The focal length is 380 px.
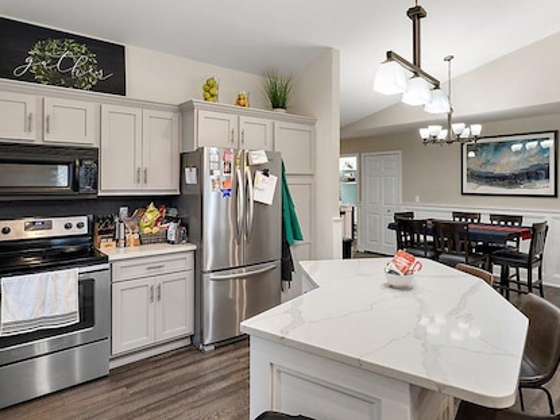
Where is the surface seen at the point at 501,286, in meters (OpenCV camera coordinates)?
(2.67, 0.92, 4.42)

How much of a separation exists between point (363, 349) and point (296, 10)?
2.96 m

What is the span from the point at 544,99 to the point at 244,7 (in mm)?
3541

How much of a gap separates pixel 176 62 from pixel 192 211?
1.52 metres

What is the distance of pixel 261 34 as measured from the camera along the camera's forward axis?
3.55 metres

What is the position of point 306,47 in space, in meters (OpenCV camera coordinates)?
(0.29, -1.68, 3.85)

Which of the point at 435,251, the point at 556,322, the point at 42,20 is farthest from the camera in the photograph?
the point at 435,251

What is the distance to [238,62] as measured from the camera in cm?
403

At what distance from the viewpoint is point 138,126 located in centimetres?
336

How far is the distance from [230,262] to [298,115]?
183 centimetres

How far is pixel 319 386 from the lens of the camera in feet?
4.36

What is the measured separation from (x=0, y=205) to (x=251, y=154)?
1.92 metres

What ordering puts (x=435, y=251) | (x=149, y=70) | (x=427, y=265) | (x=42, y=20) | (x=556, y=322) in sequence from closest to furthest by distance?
(x=556, y=322)
(x=427, y=265)
(x=42, y=20)
(x=149, y=70)
(x=435, y=251)

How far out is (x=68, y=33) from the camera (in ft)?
10.5

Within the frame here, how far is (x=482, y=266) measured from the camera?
438cm

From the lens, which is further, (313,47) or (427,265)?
(313,47)

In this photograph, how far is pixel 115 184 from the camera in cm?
329

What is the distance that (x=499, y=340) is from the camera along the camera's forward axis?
4.19ft

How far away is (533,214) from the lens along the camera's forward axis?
16.6 ft

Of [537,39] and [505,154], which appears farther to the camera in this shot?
[505,154]

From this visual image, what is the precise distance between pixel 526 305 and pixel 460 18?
9.56ft

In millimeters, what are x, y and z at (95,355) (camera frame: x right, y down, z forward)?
(-1295, 1024, 2948)
